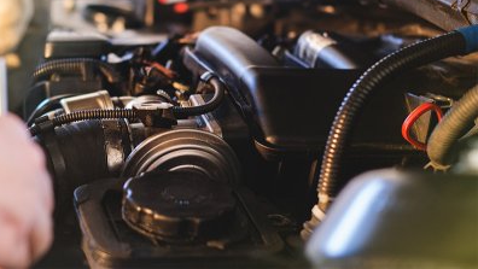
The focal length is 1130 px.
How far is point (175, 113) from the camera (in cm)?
92.8
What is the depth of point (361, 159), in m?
0.92
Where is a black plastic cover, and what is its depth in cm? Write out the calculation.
Location: (304, 97)
Edge pixels: (186, 65), (401, 123)
Size in the image = √((401 − 186)² + (123 − 65)²) = 223 px
Real size ≈ 18.7 cm
Distance from the camera = focal length × real size ÷ size in the image = 1130 × 18.7 ÷ 223 = 94.8 cm
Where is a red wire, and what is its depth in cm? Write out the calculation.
Location: (415, 118)
Edge pixels: (407, 140), (431, 103)
Size in the image = √((431 − 407)² + (140 − 103)²) = 44 px
Real size ≈ 3.6 cm
Distance from the camera = focal length × real size ÷ size in the image = 1130 × 3.6 ÷ 44 = 92.5 cm
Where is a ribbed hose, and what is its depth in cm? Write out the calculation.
Location: (130, 112)
Edge pixels: (29, 129), (222, 98)
Size in the image = √((222 − 29)² + (129 − 98)²) = 195 px
Real size ≈ 15.9 cm
Distance from the camera = focal length × real size ÷ size in the image = 1130 × 15.9 ÷ 195 = 92.1 cm
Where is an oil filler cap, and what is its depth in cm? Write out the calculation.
Location: (178, 206)
Edge pixels: (122, 202), (234, 211)
Size in the image = √((234 − 122)² + (211 − 202)²) = 112 px
Real size ≈ 8.1 cm
Distance from the camera = focal length × real size ÷ size in the image = 1130 × 8.1 ÷ 112 = 81.7 cm
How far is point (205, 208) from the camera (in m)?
0.81
